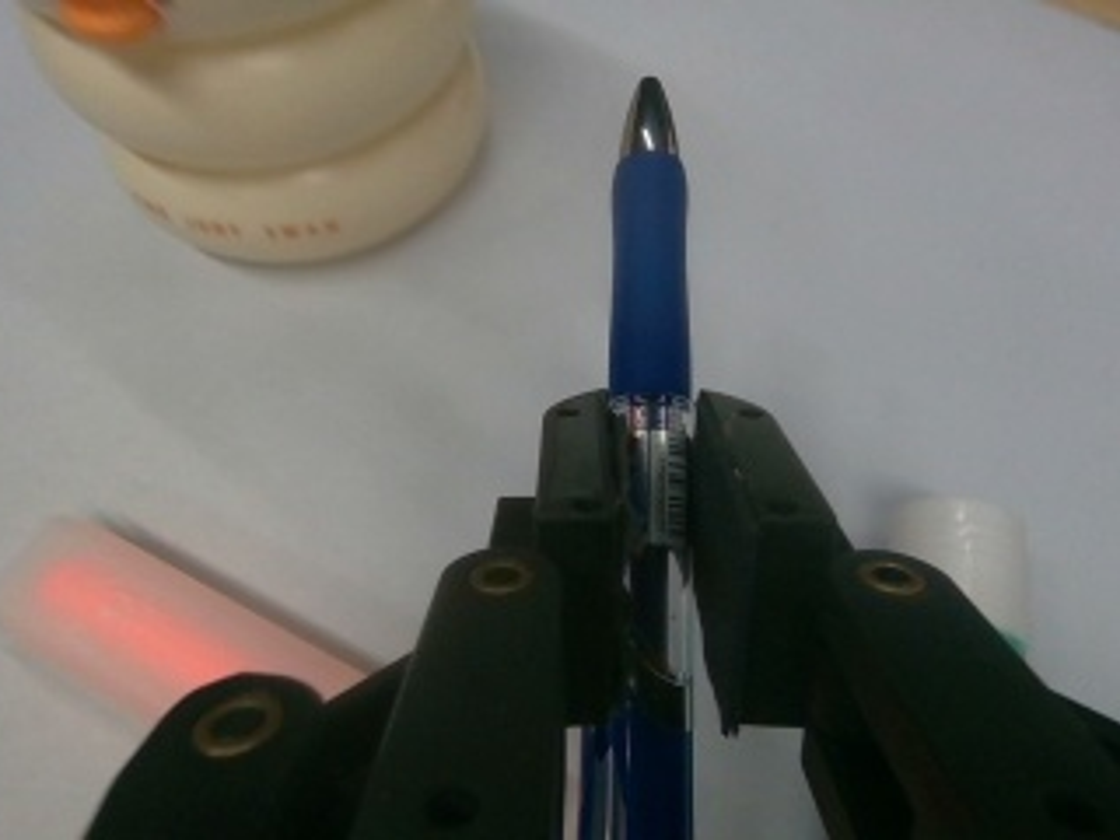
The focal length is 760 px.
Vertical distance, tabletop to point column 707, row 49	0.0 centimeters
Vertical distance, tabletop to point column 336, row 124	4.7 centimeters
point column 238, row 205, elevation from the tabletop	2.9 centimeters
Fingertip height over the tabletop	6.1 centimeters
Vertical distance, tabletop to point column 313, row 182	3.3 centimeters
